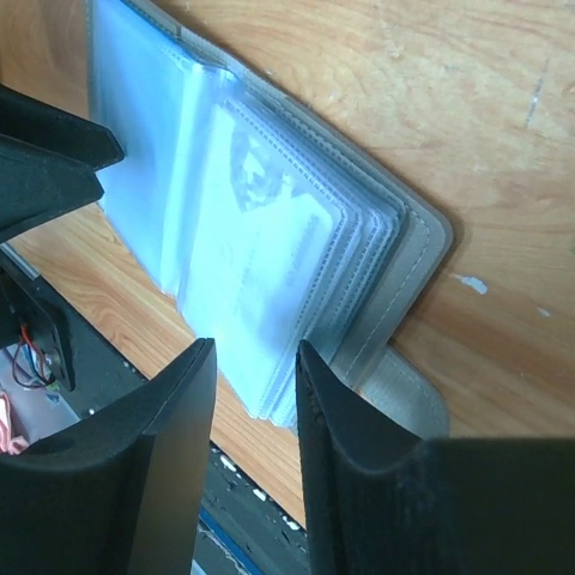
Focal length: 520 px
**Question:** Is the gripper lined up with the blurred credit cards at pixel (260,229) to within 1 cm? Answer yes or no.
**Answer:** No

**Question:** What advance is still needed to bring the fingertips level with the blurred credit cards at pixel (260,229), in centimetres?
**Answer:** About 2.3 cm, forward only.

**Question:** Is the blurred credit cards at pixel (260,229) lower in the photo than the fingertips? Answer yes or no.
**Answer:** No.

